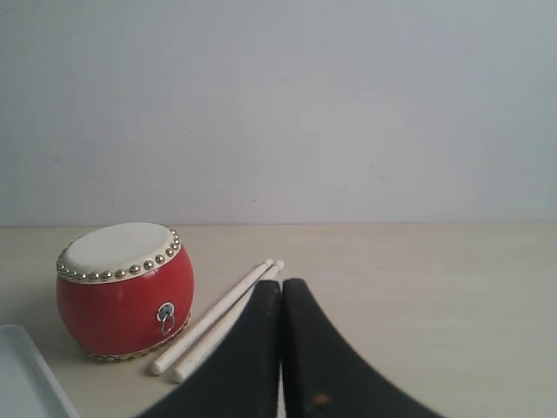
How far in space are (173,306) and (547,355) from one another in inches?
14.68

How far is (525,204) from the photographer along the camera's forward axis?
0.680 metres

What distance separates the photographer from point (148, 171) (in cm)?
72.2

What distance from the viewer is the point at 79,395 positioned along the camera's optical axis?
1.286ft

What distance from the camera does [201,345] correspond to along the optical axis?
1.456ft

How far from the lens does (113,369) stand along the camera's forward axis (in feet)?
1.387

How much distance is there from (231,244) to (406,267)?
0.259 m

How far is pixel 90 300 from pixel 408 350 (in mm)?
315

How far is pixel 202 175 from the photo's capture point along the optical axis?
71.5 cm

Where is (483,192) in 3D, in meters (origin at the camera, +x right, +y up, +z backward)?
(0.323, 0.000, -0.678)

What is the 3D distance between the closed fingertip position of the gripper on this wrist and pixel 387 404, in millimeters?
59

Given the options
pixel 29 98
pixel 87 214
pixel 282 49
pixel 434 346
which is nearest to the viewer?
pixel 434 346

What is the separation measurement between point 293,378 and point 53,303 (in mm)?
547

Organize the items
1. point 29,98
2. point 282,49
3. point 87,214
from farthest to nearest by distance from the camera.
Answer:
point 87,214
point 29,98
point 282,49

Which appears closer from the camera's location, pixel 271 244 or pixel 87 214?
pixel 271 244

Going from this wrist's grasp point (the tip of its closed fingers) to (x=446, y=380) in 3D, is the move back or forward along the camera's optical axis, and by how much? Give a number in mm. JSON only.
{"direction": "forward", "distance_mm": 273}

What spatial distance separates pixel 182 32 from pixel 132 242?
1.091 ft

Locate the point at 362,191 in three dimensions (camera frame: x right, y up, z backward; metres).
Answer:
(0.138, 0.001, -0.697)

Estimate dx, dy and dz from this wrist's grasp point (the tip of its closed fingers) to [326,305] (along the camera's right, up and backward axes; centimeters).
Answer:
(5.6, -9.9, -38.4)

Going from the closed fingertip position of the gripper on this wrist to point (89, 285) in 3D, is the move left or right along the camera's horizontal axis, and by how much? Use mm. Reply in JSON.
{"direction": "left", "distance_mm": 182}

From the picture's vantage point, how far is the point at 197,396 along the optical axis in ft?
0.215

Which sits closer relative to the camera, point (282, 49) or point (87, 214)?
point (282, 49)

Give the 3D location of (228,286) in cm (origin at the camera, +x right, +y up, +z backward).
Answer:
(-6.3, -12.2, -54.9)

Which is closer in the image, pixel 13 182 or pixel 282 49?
pixel 282 49

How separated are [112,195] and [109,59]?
22.7cm

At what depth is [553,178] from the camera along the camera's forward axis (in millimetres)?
660

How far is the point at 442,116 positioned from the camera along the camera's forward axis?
0.639m
